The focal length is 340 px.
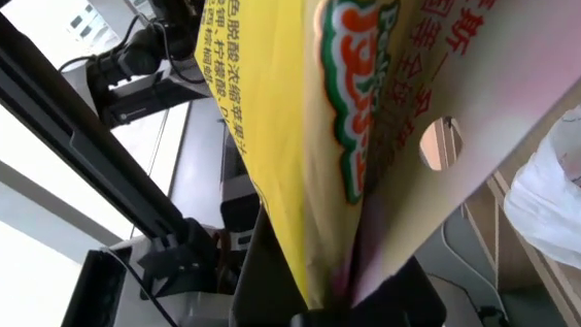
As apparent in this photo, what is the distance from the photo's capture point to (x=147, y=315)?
0.42 meters

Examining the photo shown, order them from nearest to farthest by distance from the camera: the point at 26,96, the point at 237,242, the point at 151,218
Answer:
1. the point at 26,96
2. the point at 151,218
3. the point at 237,242

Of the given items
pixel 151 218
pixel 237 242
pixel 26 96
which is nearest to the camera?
pixel 26 96

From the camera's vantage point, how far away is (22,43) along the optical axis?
9.14 inches

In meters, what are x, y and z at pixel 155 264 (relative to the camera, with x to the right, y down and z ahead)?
(-0.170, 0.127, 0.415)

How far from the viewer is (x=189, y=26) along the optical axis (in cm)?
53.7

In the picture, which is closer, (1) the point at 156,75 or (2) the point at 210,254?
(2) the point at 210,254

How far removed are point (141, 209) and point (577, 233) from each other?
487 millimetres

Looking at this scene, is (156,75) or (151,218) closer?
(151,218)

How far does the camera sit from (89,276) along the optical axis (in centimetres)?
46.1

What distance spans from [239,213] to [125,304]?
20.8 cm

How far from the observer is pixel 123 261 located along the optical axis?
0.44 metres

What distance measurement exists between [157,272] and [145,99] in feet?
1.08

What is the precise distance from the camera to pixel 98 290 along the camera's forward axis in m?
0.46

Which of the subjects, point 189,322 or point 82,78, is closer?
point 189,322

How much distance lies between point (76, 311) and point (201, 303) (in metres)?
0.17

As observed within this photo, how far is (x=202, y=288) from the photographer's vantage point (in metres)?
0.43

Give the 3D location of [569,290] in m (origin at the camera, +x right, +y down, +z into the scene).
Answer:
(0.337, 0.154, 0.411)

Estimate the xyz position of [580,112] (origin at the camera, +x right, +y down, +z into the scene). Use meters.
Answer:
(0.416, -0.072, 0.491)

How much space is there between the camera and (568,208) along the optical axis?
390mm

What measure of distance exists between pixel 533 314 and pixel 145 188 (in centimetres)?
109.3

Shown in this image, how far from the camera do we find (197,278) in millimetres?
428

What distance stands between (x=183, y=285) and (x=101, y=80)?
393 millimetres
